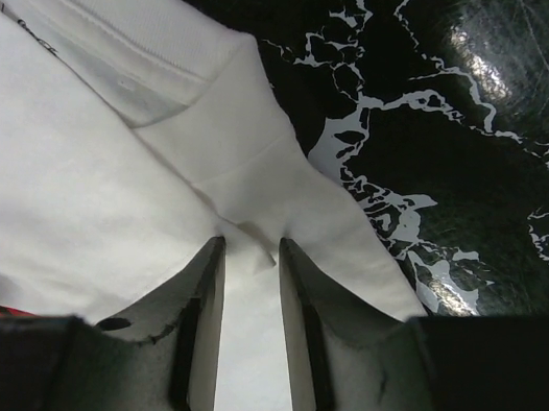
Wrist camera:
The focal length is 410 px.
0.2 metres — is the surface at (461, 243) closer than that to the camera? Answer yes or no.
=> Yes
0.2 metres — is the surface at (204, 290) closer than that to the camera? Answer yes or no.
=> Yes
0.41 metres — is the surface at (233, 318) closer than that to the camera? Answer yes or no.
=> Yes
0.05 metres — is the surface at (207, 385) closer than that to the camera? Answer yes or no.
=> No
0.14 metres — is the surface at (345, 33) closer than that to the camera? Answer yes or no.
=> Yes
